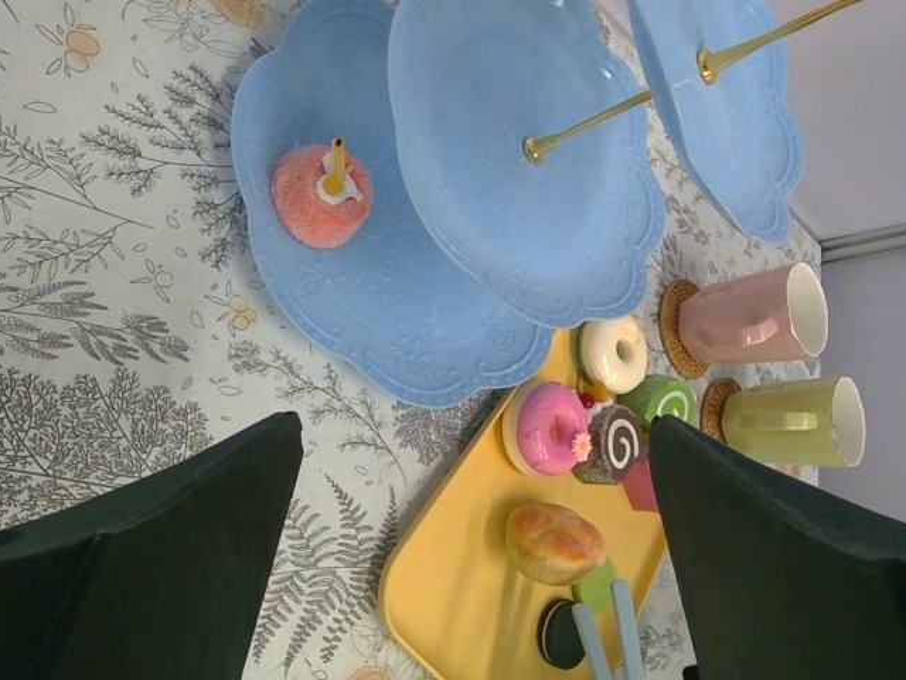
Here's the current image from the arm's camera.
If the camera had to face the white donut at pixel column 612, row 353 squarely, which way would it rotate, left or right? right
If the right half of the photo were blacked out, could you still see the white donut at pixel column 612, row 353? no
